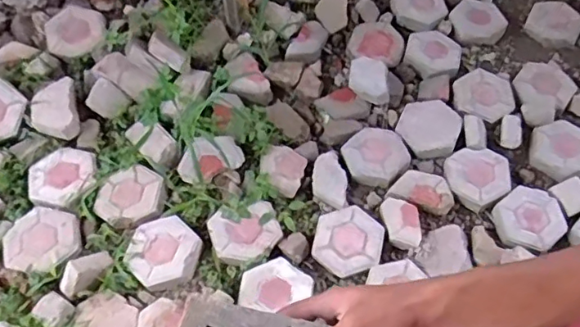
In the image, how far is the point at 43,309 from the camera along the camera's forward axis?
155.9cm

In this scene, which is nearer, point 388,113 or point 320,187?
point 320,187

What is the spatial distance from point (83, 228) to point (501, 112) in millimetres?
1377

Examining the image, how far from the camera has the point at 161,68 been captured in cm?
182.5

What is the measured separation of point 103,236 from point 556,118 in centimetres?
150.7

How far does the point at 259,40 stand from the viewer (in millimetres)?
1958

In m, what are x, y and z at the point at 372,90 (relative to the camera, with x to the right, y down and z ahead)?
(0.279, -0.240, 1.829)

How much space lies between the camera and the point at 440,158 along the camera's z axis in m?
1.760

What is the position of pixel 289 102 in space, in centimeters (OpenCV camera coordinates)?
(0.4, -20.5, 188.8)

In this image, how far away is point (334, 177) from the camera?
1.692 m

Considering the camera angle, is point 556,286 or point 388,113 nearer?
point 556,286

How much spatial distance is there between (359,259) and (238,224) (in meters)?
0.367

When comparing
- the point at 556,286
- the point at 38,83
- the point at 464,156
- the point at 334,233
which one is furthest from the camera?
the point at 38,83

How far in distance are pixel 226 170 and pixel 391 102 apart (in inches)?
23.33

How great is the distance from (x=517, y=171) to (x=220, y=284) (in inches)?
39.83

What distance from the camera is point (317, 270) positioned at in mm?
1586

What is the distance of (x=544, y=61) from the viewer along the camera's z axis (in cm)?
199.4

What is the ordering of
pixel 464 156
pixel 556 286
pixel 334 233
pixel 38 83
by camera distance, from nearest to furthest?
1. pixel 556 286
2. pixel 334 233
3. pixel 464 156
4. pixel 38 83

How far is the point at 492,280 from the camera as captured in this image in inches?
16.81

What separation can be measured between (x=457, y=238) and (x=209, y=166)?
779 millimetres

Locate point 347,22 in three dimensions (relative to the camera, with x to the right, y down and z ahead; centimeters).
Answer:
(21.5, -50.9, 202.7)

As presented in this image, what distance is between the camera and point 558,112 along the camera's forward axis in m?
1.858
